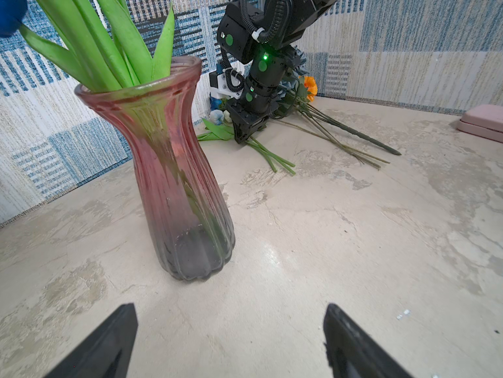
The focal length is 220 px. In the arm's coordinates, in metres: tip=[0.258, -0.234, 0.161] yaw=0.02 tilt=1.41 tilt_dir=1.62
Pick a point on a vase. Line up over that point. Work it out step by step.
Vase: pixel (149, 111)
Spot straight below the gripper: below the image
Gap right in the image ≈ -0.044 m
Gap up in the image ≈ 0.110 m
Image right, in the arm's axes = (cos(yaw), sin(yaw)) = (cos(0.02), sin(0.02)) = (1.000, 0.020)
Image up, in the arm's axes = (-sin(yaw), cos(yaw)) = (-0.020, 1.000)
Move = gap right × image right + gap up × image up = -0.044 × (1.000, 0.020) + 0.110 × (-0.020, 1.000) = (-0.046, 0.109) m
Target = tip + move = (0.258, -0.234) + (-0.046, 0.109) = (0.212, -0.125) m
Distance to move = √((-0.046)² + 0.109²) = 0.118 m
Lined up before the move (within 0.02 m)? 0.118 ≥ 0.02, so no
